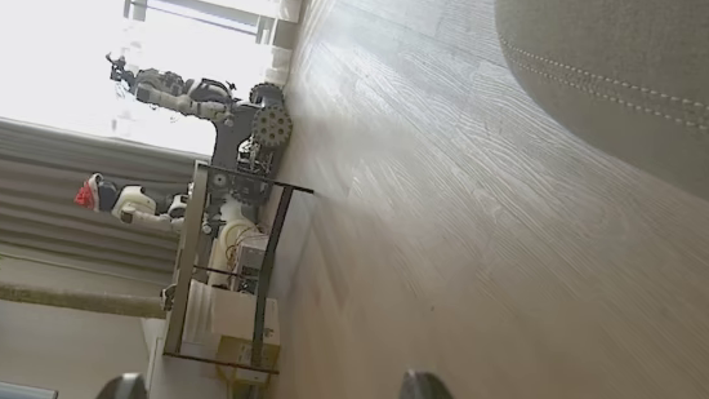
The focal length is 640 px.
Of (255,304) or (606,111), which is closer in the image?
(606,111)

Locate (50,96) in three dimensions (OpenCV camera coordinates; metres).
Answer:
(-1.845, -0.634, 3.824)

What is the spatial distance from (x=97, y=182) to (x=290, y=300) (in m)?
1.512

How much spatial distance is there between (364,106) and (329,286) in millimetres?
562

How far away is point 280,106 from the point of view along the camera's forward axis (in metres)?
3.422

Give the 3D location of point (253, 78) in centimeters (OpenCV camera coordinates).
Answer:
(-61.3, -71.6, 393.3)

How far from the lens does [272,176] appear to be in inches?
142.33

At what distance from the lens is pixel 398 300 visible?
1413mm

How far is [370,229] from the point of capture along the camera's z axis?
1730 mm

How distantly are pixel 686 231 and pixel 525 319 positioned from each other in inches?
11.28

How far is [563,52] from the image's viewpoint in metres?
0.345

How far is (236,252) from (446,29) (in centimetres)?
183.0

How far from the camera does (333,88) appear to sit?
2550 mm

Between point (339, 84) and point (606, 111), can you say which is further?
point (339, 84)

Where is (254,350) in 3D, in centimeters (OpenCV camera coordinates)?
(-38.7, 58.9, 243.6)

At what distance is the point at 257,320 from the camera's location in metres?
2.512

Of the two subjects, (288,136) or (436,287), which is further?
(288,136)

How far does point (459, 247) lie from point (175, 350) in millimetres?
1584

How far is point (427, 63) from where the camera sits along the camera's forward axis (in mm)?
1580

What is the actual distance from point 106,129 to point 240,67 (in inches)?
35.99

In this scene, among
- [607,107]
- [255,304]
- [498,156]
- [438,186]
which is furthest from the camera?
[255,304]

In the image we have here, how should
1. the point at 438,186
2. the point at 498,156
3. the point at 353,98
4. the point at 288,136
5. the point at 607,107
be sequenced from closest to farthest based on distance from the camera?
1. the point at 607,107
2. the point at 498,156
3. the point at 438,186
4. the point at 353,98
5. the point at 288,136

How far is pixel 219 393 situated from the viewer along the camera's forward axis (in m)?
2.453
